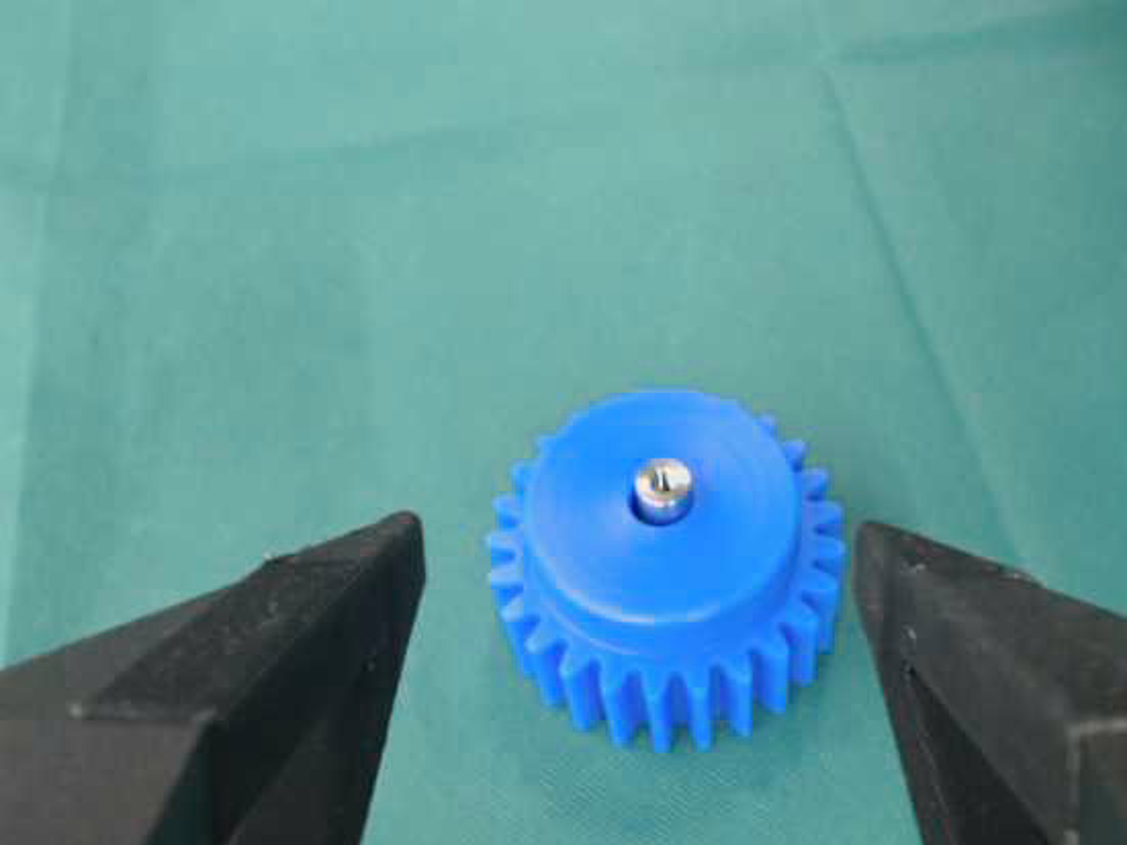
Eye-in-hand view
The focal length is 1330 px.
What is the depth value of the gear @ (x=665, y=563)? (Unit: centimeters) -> It's roughly 27.3 cm from the lens.
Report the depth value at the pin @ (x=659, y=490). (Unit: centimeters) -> I'd estimate 27.7 cm.
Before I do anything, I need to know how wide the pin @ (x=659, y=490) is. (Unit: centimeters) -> I'd estimate 1.3 cm.
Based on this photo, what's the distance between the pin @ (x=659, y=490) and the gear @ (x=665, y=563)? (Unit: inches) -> Around 0.6 in, point to point.
